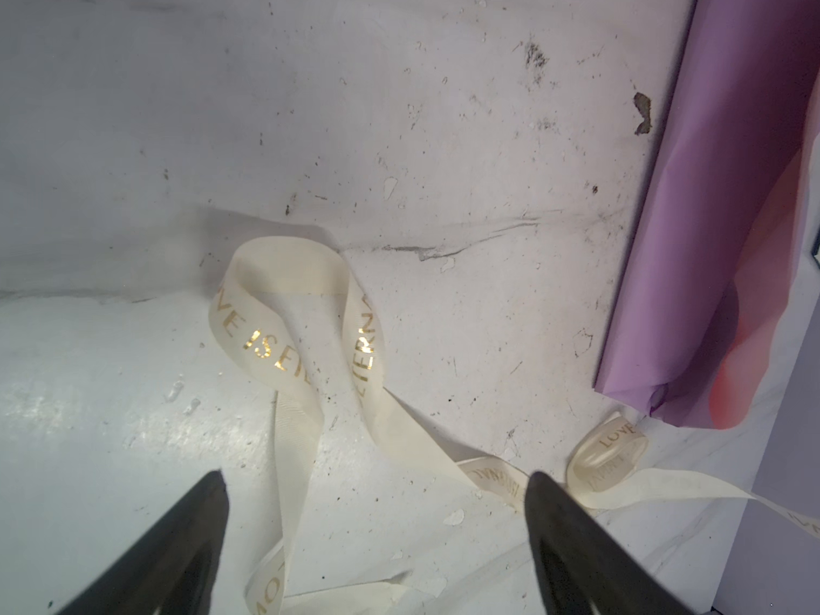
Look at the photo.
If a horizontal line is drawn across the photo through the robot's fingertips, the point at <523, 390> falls above it.
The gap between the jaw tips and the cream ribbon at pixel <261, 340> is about 94 millimetres.
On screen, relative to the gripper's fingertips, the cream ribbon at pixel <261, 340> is higher.
